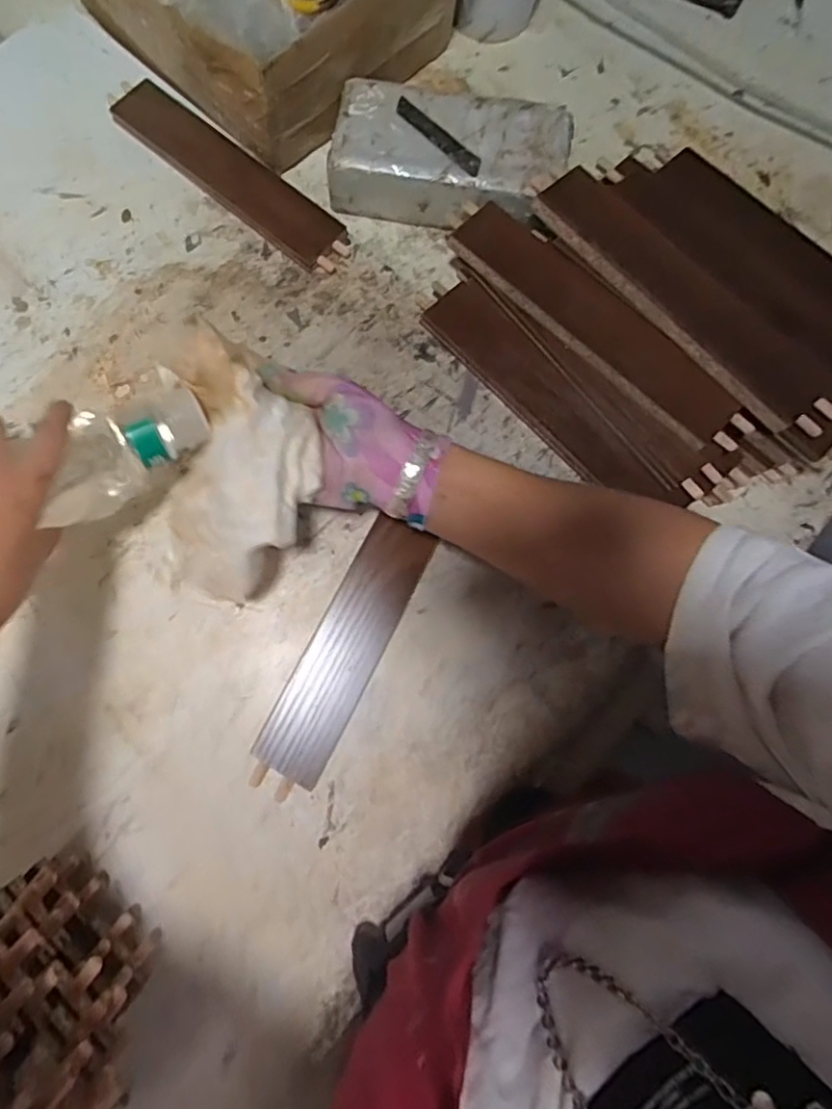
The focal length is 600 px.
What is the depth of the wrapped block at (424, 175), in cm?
53.6
